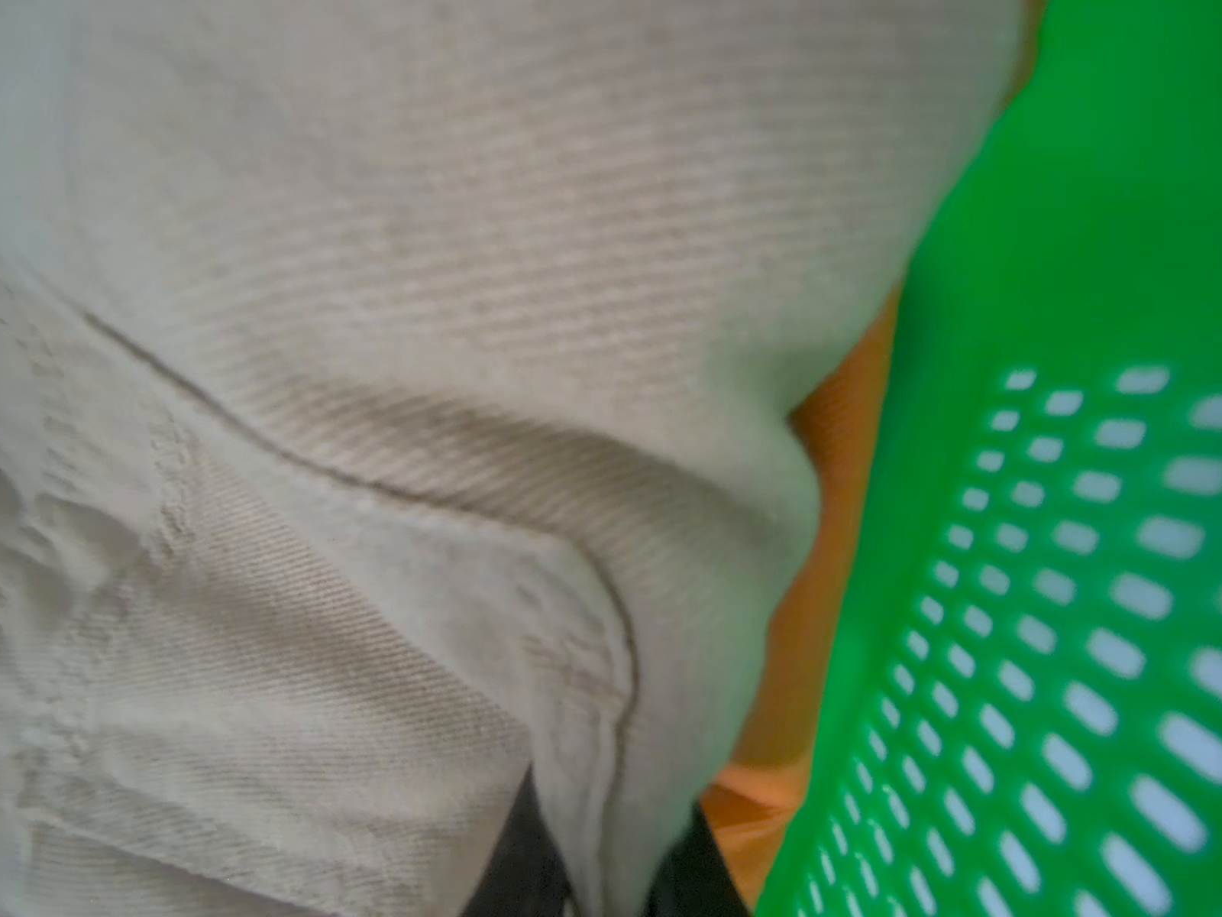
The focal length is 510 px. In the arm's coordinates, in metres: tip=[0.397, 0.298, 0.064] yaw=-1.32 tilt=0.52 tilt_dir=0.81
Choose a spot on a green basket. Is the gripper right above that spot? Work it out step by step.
Green basket: at (1092, 720)
Spot straight below the gripper: (616, 752)
Offset right in the picture ~ 0.090 m
Offset up in the picture ~ 0.002 m
Picture right, in the arm's axes = (cos(yaw), sin(yaw)) = (cos(-1.32), sin(-1.32)) = (0.248, -0.969)
Picture up, in the arm's axes = (-sin(yaw), cos(yaw)) = (0.969, 0.248)
Move = offset right * picture right + offset up * picture up = 0.090 * (0.248, -0.969) + 0.002 * (0.969, 0.248) = (0.024, -0.087) m
Target = tip + move = (0.397, 0.298) + (0.024, -0.087) = (0.421, 0.211) m
Distance to move = sqrt(0.024**2 + (-0.087)**2) = 0.090 m
Lined up (within 0.02 m)? 0.090 >= 0.02, so no
